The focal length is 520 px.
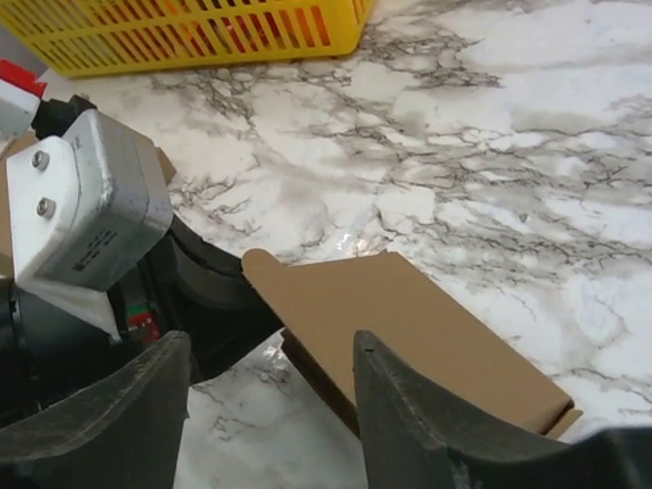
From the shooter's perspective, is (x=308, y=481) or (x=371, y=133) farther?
(x=371, y=133)

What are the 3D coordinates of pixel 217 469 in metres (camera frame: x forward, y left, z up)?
(0.297, 0.064, -0.133)

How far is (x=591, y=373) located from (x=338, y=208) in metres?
0.190

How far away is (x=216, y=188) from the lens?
42.9 cm

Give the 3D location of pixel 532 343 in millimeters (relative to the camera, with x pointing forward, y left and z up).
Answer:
(285, -111, -54)

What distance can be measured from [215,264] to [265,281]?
0.025 meters

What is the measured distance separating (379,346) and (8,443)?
84 mm

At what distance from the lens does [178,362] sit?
13.0 cm

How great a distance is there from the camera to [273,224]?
0.388 m

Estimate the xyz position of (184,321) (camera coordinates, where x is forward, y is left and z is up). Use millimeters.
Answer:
(224, 62, -34)

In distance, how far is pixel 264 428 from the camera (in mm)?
302

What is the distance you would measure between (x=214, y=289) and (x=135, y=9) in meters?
0.360

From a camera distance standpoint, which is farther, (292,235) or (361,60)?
(361,60)

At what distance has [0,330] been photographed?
19.2 centimetres

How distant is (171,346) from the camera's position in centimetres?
12.9

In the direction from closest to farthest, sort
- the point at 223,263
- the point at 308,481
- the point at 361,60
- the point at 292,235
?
the point at 223,263, the point at 308,481, the point at 292,235, the point at 361,60

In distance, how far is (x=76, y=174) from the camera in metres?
0.144

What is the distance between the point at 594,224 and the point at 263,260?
0.196m

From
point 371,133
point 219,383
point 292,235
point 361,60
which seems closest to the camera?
point 219,383

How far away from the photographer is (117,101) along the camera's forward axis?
21.77 inches

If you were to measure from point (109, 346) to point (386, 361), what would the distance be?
0.126 metres

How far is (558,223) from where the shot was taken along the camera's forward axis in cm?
32.0

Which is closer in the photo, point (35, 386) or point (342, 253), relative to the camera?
point (35, 386)
